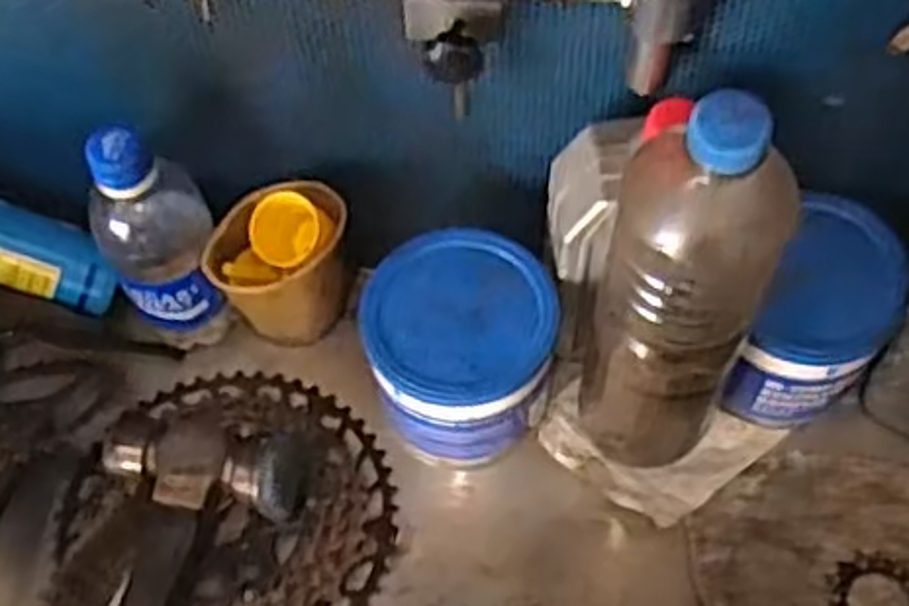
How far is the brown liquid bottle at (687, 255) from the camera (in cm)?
55.6
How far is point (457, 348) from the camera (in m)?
0.603
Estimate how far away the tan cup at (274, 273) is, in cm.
68.3
